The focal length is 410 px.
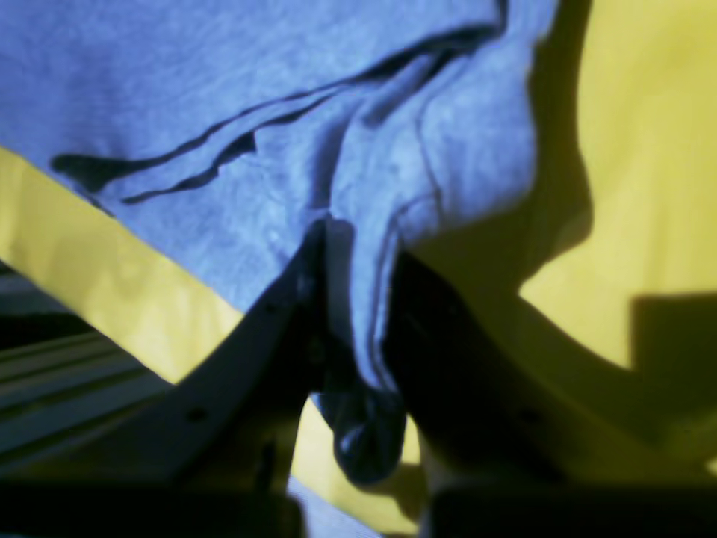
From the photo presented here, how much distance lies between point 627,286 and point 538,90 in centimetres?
5.5

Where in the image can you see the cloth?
(364,299)

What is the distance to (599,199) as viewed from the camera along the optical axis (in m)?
0.107

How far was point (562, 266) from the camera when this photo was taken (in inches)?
4.33

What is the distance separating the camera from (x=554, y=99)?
0.102m

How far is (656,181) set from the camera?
3.97 inches

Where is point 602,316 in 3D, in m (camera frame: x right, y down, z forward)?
(0.065, 0.013, 0.109)

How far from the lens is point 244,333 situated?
0.254 ft

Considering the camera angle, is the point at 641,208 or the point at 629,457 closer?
the point at 629,457

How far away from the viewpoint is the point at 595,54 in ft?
0.340

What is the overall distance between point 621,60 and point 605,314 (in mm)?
64

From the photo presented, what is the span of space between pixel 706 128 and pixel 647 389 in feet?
0.216

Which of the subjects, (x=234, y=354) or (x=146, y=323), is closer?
(x=234, y=354)

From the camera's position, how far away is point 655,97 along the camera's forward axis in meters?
0.099

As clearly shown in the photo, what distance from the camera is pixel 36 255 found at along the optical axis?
0.228 metres

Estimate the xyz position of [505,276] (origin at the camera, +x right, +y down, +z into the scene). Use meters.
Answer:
(0.039, 0.002, 0.109)

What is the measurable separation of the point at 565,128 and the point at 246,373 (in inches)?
3.76

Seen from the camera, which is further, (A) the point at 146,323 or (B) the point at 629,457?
(A) the point at 146,323
